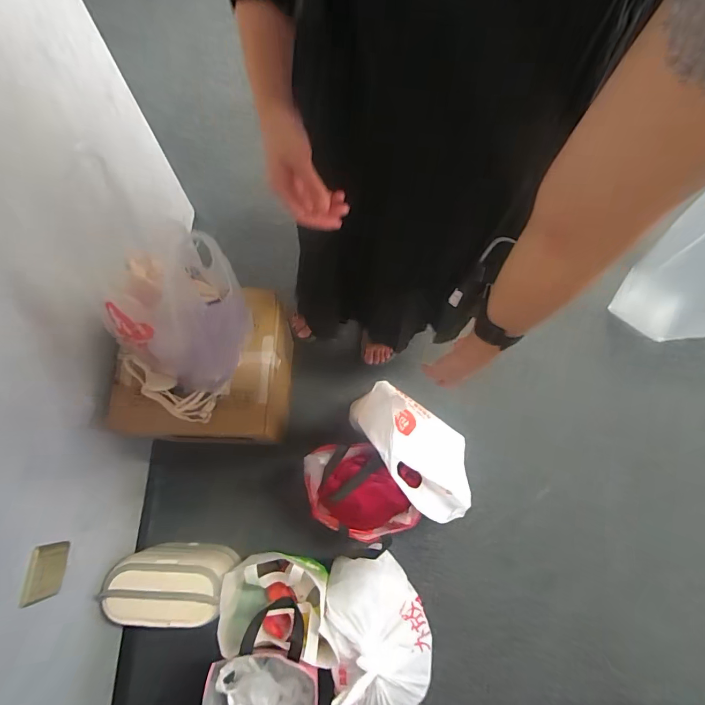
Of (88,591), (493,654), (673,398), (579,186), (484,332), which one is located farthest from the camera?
(673,398)

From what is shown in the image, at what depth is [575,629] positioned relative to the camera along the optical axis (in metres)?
1.033

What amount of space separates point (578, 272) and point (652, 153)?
0.101 meters

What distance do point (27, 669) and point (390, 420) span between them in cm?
72.5

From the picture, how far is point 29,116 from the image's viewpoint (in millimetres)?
579

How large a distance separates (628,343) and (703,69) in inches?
51.01

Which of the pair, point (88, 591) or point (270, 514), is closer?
point (88, 591)

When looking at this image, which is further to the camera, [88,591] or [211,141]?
[211,141]

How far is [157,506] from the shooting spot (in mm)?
1010

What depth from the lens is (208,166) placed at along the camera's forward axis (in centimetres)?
123.6

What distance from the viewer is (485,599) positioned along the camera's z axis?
105.5 centimetres

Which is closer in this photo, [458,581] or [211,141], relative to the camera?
[458,581]

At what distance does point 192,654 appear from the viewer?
0.960m

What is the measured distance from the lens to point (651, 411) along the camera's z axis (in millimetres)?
1189

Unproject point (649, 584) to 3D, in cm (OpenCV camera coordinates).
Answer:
(81.6, 63.8, 107.9)

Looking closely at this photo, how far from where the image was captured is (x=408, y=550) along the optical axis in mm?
1047

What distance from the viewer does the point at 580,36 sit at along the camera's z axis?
34.9 cm

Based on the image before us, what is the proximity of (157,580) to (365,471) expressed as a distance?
47.6 centimetres

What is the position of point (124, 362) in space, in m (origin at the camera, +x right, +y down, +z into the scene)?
(-0.440, 0.019, 0.756)

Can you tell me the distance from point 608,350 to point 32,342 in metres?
1.453

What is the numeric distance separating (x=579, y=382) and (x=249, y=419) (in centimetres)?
102.5

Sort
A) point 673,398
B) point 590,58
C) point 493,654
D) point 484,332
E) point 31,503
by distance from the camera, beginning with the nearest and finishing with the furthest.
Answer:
1. point 590,58
2. point 484,332
3. point 31,503
4. point 493,654
5. point 673,398

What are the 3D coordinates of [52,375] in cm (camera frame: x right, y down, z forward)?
(-50.1, 3.8, 65.6)
